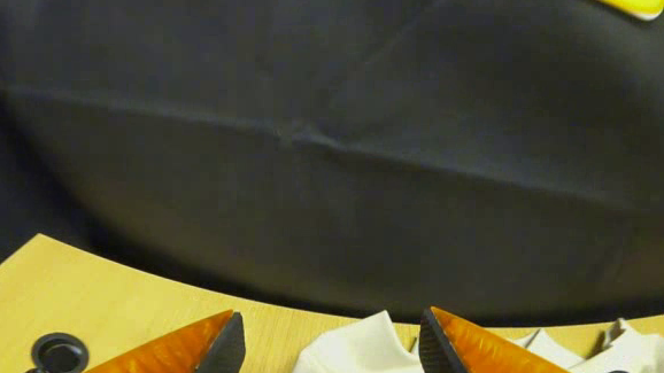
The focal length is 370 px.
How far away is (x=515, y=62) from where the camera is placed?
0.666 ft

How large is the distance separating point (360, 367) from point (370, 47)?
262mm

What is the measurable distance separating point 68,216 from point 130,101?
0.596 ft

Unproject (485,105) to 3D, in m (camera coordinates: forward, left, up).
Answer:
(0.218, -0.099, 0.059)

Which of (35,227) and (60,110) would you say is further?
(35,227)

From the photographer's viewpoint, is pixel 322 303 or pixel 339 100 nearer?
pixel 339 100

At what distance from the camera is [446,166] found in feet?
0.788

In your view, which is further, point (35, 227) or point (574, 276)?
point (35, 227)

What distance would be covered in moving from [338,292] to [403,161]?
0.142 meters

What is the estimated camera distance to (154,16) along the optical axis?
210mm

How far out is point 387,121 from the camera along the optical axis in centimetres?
23.1

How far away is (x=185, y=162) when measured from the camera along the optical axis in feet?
0.850

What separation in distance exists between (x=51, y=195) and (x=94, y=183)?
8.5cm

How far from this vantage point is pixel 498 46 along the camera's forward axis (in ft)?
0.657

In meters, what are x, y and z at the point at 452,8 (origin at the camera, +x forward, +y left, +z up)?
(0.194, -0.074, 0.125)

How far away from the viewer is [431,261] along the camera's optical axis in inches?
10.91

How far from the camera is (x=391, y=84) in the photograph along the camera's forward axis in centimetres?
22.0
